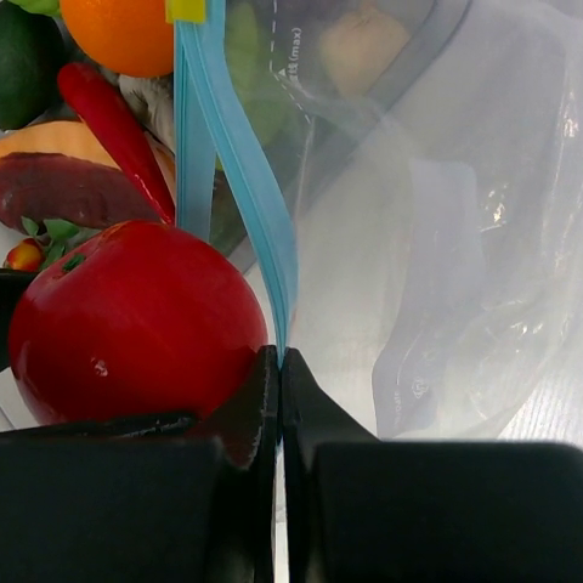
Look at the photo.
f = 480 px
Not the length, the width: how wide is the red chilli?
Around 2.6cm, I'd say.
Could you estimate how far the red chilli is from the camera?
Close to 29.6cm.
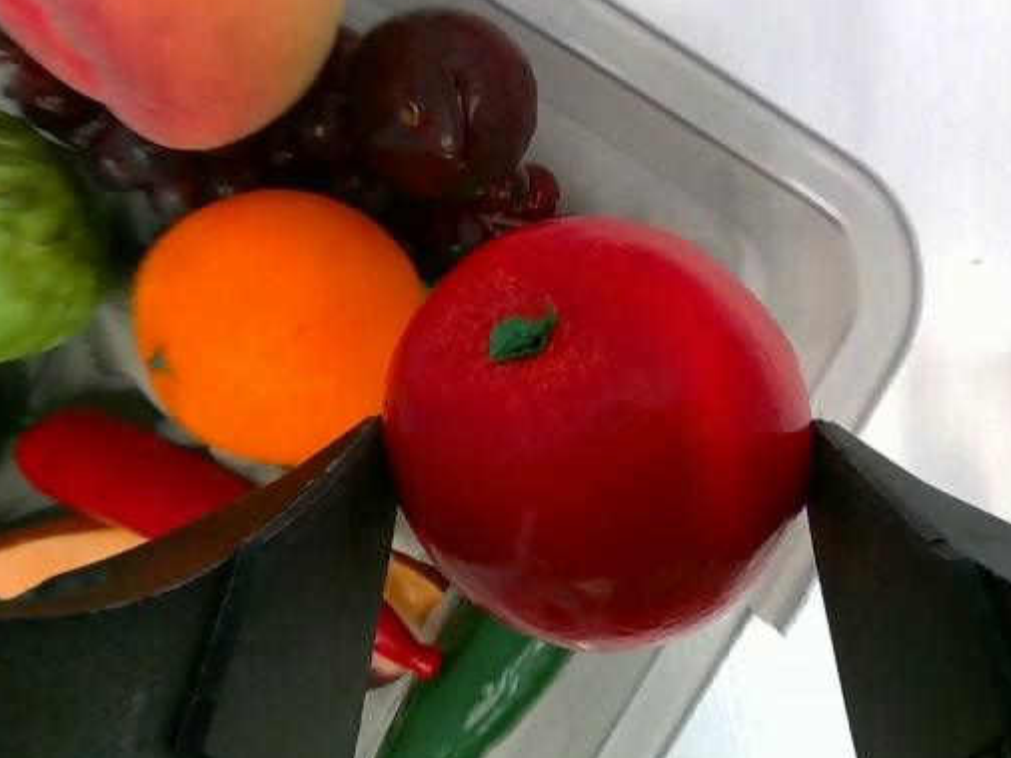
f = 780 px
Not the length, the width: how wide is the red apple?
Around 7.2cm, I'd say.
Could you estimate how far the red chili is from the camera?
Close to 24.8cm.
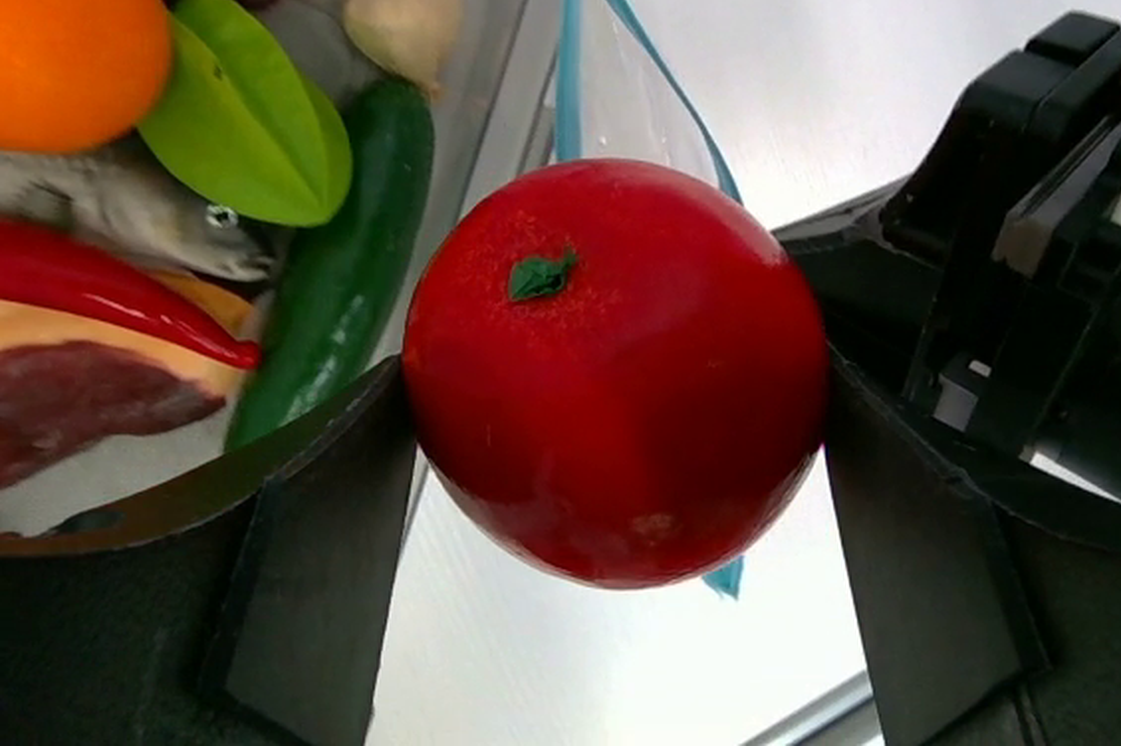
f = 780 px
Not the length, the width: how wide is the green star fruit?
Around 7.2cm, I'd say.
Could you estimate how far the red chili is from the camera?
Close to 25.4cm.
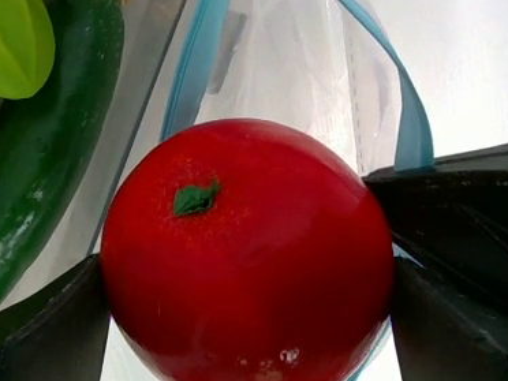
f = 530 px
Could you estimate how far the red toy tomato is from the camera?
Close to 11.3cm.
